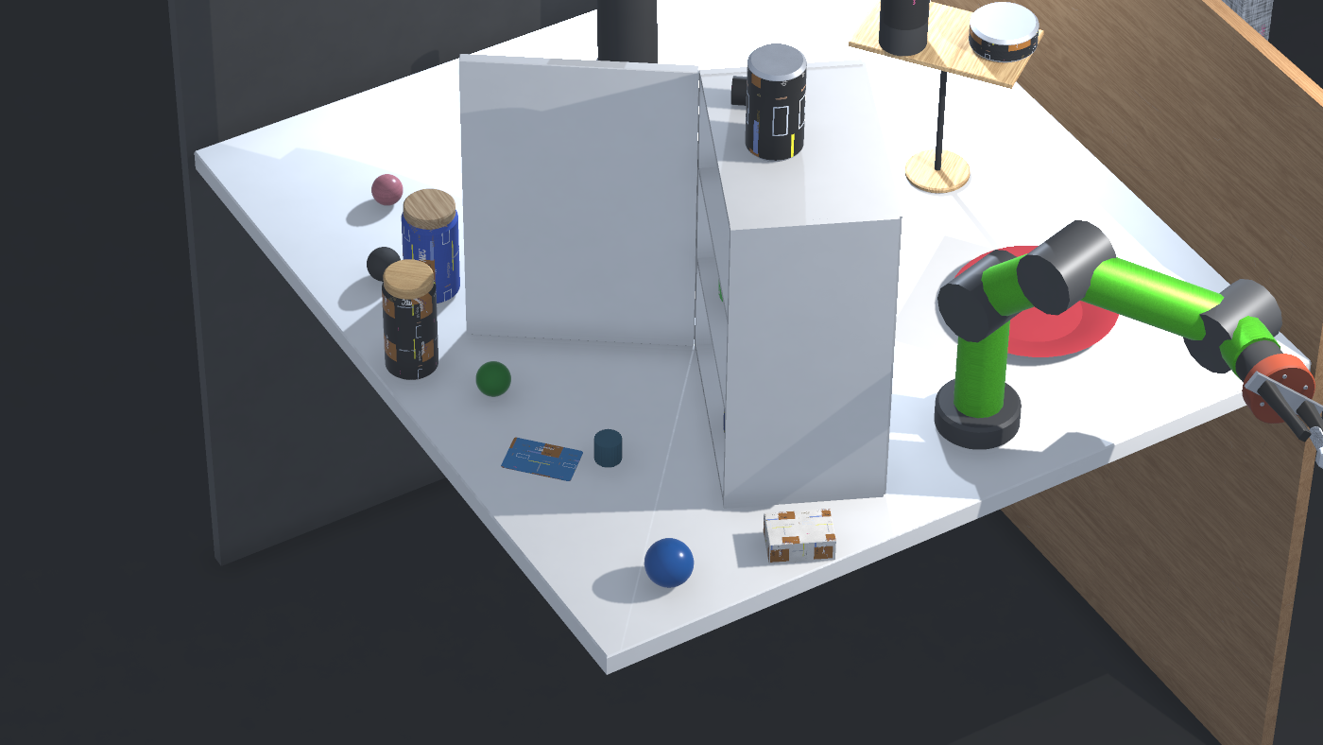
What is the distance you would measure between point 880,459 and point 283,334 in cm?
110.4

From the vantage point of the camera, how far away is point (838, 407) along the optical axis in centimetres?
497.4

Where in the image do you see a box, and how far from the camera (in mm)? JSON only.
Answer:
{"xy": [799, 536], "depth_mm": 4981}

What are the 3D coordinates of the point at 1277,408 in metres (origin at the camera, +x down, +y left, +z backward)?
(0.040, -0.676, -4.775)

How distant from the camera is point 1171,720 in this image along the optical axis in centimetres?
582.4

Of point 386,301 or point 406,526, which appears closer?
point 386,301

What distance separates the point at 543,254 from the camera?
5187mm

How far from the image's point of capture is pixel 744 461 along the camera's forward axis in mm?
5014

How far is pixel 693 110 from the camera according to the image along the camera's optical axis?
502.4cm

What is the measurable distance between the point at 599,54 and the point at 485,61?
0.610 feet

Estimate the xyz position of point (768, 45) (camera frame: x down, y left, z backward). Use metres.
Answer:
(-0.362, -0.119, -4.826)

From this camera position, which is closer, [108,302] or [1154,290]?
[1154,290]

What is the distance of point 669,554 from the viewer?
193.90 inches

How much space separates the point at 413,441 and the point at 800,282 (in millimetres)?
1357

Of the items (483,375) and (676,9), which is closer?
(483,375)

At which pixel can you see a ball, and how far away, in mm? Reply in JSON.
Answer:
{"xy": [669, 563], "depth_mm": 4923}

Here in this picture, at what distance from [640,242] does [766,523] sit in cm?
39.5

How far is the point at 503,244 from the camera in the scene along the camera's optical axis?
5.180 metres

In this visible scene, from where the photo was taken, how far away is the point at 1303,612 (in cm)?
597.9
